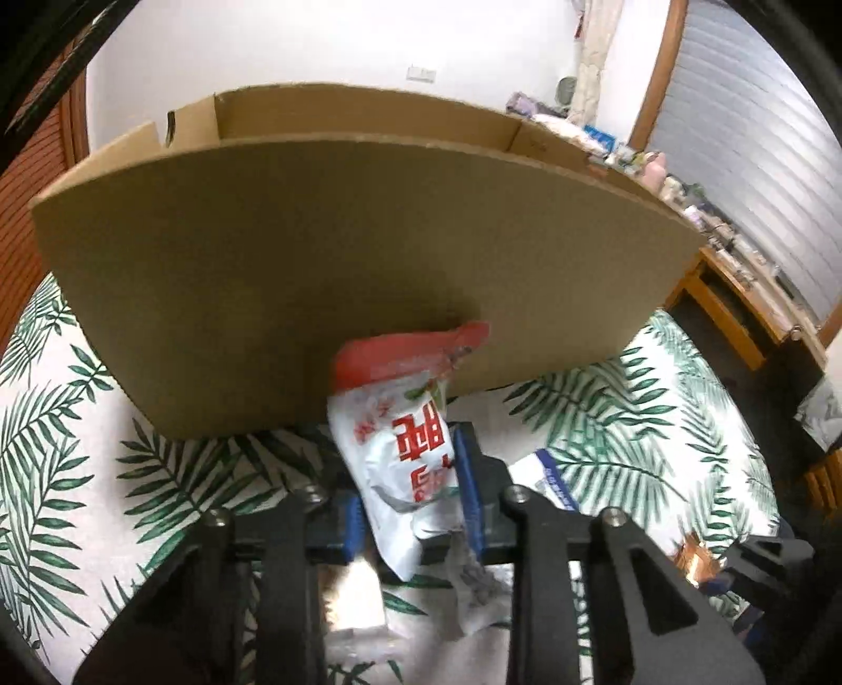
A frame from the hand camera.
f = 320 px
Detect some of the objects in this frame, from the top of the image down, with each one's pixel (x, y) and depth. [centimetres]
pink bottle: [653, 176]; 110.5 cm
cardboard box: [219, 272]; 6.6 cm
white and blue packet: [484, 593]; 9.4 cm
clear plastic packet: [484, 593]; 9.4 cm

